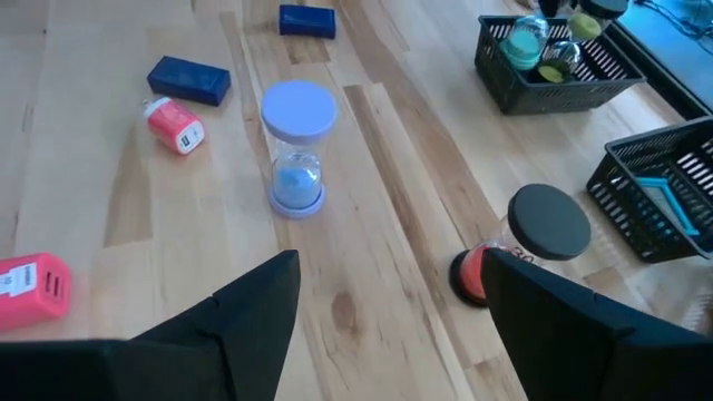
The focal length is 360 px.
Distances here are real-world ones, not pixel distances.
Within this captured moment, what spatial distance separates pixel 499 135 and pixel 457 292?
7.23 inches

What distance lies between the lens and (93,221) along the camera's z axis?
0.26m

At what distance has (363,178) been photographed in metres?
0.32

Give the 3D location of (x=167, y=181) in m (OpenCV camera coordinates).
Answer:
(-0.156, -0.015, 0.283)

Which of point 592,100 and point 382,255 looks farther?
point 592,100

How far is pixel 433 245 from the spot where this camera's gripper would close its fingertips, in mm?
190

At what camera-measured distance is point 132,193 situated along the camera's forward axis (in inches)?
10.72

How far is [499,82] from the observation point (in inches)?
15.25

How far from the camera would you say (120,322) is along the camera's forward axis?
226 mm

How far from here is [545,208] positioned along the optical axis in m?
0.20

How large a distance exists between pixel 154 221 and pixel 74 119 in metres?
0.13

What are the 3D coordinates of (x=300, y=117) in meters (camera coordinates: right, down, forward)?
(-0.037, -0.048, 0.209)

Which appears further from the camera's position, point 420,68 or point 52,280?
point 420,68

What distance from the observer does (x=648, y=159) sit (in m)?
0.36

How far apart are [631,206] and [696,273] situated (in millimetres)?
93

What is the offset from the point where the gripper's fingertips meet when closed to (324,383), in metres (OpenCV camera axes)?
(-0.036, 0.098, 0.117)

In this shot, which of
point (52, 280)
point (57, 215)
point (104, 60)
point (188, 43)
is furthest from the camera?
point (188, 43)

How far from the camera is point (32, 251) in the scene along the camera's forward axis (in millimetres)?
239

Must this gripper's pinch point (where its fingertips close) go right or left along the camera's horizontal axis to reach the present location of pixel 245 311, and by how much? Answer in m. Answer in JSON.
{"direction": "left", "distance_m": 0.033}

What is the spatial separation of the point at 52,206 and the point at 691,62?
10.620 feet

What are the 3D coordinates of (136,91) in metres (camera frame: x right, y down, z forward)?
(-0.208, -0.098, 0.325)

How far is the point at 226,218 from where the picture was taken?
275 millimetres

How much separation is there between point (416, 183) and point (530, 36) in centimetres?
20.1

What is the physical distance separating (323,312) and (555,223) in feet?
0.52

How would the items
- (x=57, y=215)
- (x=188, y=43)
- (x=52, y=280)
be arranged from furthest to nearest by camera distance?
(x=188, y=43) → (x=57, y=215) → (x=52, y=280)

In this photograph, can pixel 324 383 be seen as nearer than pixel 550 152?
Yes

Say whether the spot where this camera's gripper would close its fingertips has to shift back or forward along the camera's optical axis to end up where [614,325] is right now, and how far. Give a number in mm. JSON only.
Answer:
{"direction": "back", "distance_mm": 48}
